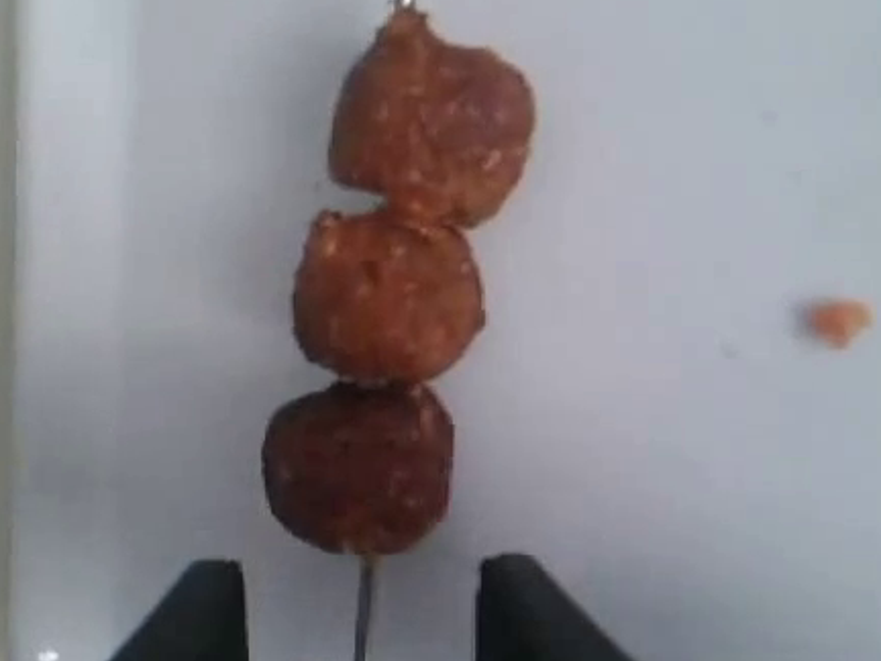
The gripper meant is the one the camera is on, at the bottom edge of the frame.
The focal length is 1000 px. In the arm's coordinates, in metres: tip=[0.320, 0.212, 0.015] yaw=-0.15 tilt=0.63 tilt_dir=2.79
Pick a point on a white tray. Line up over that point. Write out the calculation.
White tray: at (769, 80)
Going straight down, the gripper lands at: (475, 553)
Gap right in the picture ~ 0.031 m
Gap up in the picture ~ 0.065 m
Picture right, in the arm's axes = (cos(yaw), sin(yaw)) = (cos(-0.15), sin(-0.15)) = (0.989, -0.149)
Picture up, in the arm's axes = (-sin(yaw), cos(yaw)) = (0.149, 0.989)
Move = gap right * picture right + gap up * picture up = 0.031 * (0.989, -0.149) + 0.065 * (0.149, 0.989) = (0.040, 0.060) m
New position = tip + move = (0.320, 0.212) + (0.040, 0.060) = (0.360, 0.272) m
Length of the move = sqrt(0.040**2 + 0.060**2) = 0.072 m
Lined up before the move (within 0.02 m)? 0.072 >= 0.02, so no
